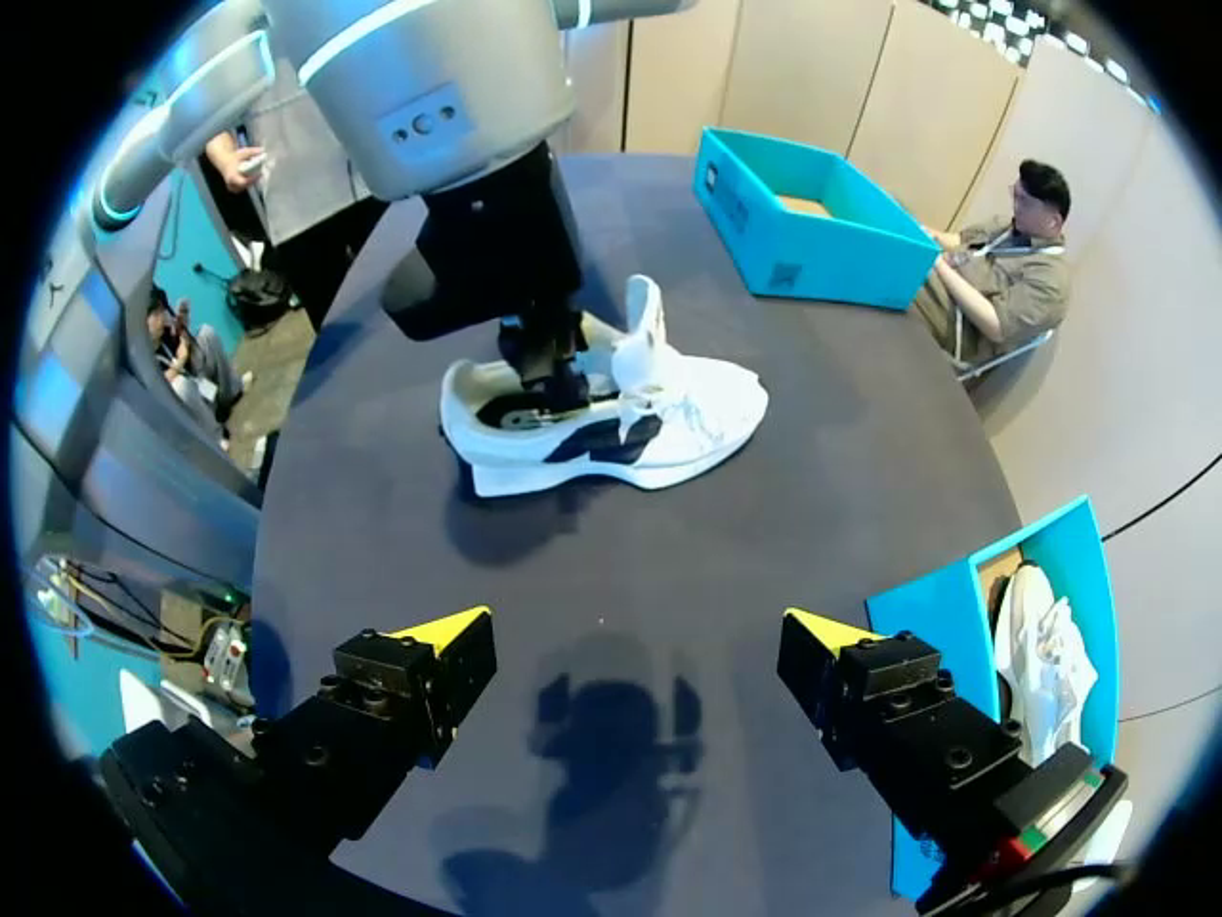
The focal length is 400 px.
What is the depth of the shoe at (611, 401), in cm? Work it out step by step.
True span ≈ 23.1 cm
Endpoints: (472, 470), (703, 357)
Apparent span = √((703 - 472)² + (470 - 357)²) = 257 px
Depth = focal length · true span / apparent span = 400 · 23.1 / 257 = 36.0 cm
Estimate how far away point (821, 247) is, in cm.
42.4
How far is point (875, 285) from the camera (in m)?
0.485
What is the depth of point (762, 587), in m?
0.329
